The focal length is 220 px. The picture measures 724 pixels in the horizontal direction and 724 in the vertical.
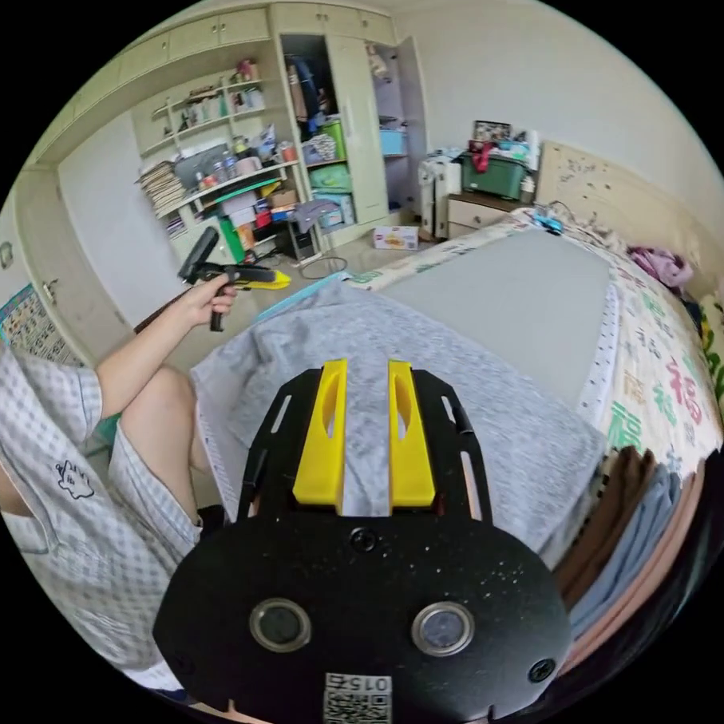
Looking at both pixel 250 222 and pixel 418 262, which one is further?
pixel 250 222

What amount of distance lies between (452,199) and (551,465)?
1916mm

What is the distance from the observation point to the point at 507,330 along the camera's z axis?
1.269 feet

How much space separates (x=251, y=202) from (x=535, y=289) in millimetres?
2360

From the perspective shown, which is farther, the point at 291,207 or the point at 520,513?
the point at 291,207

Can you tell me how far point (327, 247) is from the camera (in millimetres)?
2102

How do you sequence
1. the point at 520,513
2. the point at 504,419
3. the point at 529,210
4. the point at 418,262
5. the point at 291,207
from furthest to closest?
the point at 291,207 > the point at 529,210 > the point at 418,262 > the point at 504,419 > the point at 520,513

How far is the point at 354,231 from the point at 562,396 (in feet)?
7.999

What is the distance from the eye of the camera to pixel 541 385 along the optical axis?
0.947ft

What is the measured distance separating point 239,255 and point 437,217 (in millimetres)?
1851

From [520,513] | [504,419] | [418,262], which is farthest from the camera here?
[418,262]

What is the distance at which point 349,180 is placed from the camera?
1.810m

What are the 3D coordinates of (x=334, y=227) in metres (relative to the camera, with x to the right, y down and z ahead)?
(-0.288, -1.403, 2.133)

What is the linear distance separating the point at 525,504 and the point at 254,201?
260.3 centimetres

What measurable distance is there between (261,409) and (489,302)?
0.504 m

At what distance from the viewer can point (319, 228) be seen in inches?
76.93

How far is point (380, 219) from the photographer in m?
2.265

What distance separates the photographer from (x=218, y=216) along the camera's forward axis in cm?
158.6

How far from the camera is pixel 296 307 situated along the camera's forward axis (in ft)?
1.678

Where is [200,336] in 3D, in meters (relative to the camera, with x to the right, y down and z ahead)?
(-1.284, -0.211, 1.535)

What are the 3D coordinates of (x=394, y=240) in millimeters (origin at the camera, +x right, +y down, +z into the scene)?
(293, -1105, 1886)

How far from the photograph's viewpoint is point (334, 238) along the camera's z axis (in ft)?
6.924

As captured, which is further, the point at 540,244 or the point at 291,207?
the point at 291,207
